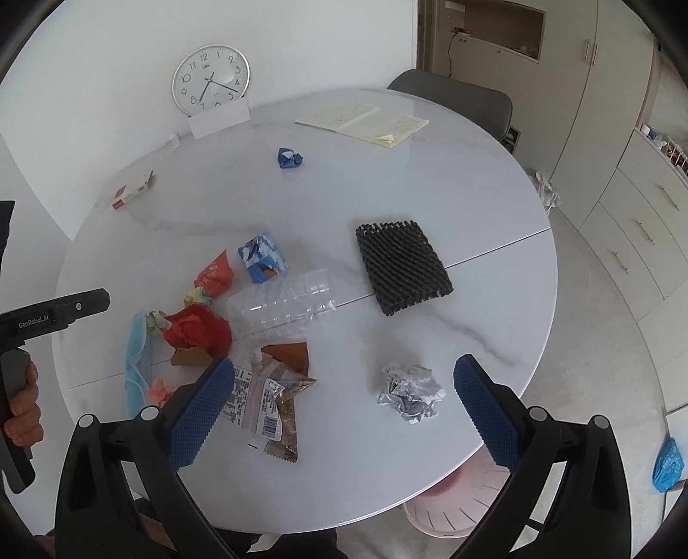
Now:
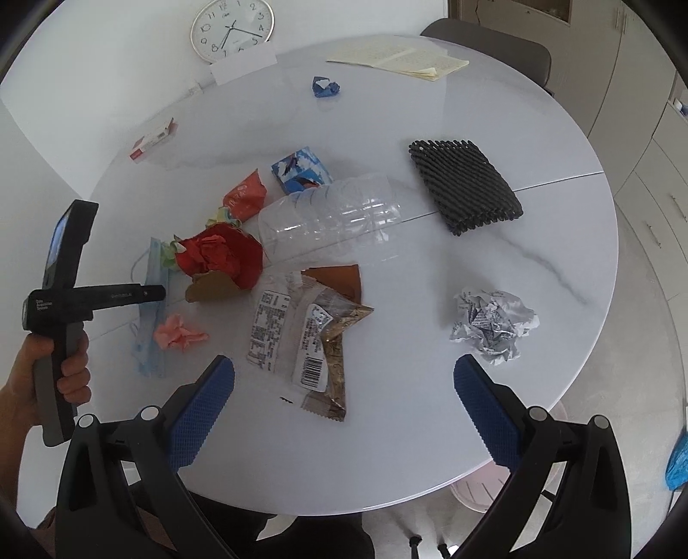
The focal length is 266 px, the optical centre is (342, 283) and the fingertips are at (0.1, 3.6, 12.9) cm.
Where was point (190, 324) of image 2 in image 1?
[173, 385]
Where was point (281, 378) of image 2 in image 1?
[248, 430]
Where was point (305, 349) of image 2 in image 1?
[264, 411]
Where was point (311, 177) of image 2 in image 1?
[270, 263]
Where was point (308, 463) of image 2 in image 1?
[271, 493]
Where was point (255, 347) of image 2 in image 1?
[228, 407]
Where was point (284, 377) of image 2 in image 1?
[250, 429]
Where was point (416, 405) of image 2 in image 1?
[352, 451]
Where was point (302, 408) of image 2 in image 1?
[264, 452]
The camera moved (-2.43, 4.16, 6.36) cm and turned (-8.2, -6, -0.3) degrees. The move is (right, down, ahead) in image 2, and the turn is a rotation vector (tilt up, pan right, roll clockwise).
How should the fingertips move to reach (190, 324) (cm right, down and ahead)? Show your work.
In image 1: (173, 385)
Lens distortion: too large to triangulate
Estimated depth ≈ 25.3 cm
Right of the camera ≈ -16.6 cm
Down from the camera ≈ 4.4 cm
From the fingertips = (right, down, depth) − fingertips = (-16.6, 4.4, 25.3) − (0.1, 3.6, 12.9) = (-16.7, 0.8, 12.4) cm
Between the fingers? no
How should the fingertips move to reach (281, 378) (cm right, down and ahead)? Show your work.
In image 1: (248, 430)
Lens distortion: too large to triangulate
Estimated depth ≈ 18.9 cm
Right of the camera ≈ -4.7 cm
Down from the camera ≈ 7.2 cm
From the fingertips = (right, down, depth) − fingertips = (-4.7, 7.2, 18.9) − (0.1, 3.6, 12.9) = (-4.8, 3.6, 6.0) cm
Between the fingers? no
